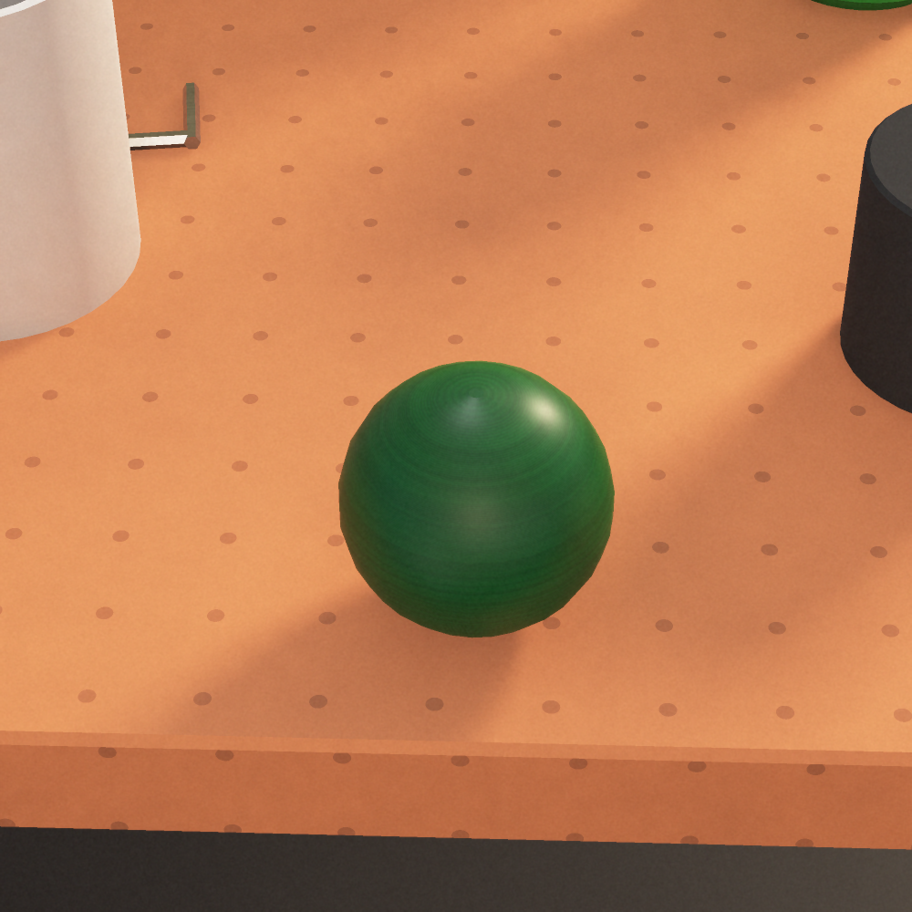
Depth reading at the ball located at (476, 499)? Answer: approximately 44.0 centimeters
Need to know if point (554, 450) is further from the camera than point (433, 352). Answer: nope
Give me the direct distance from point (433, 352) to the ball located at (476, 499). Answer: approximately 11.5 centimeters
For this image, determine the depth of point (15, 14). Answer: approximately 50.0 centimeters
